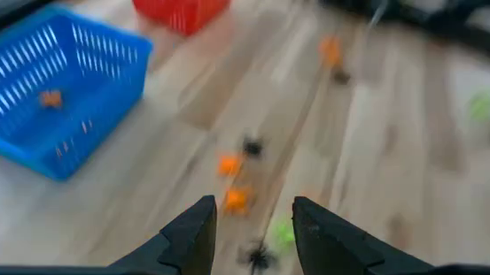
Input: In the wrist image, what vertical offset does the small black spider at (256, 256) have from the end effector's pointing axis, in inches? A rough figure will do. Don't use digits.
Output: Down four inches.
Input: How far forward of the tool tip is the small black spider at (256, 256), along the tool axis, in inches? A rough figure will do. Don't use digits.
Output: Three inches.
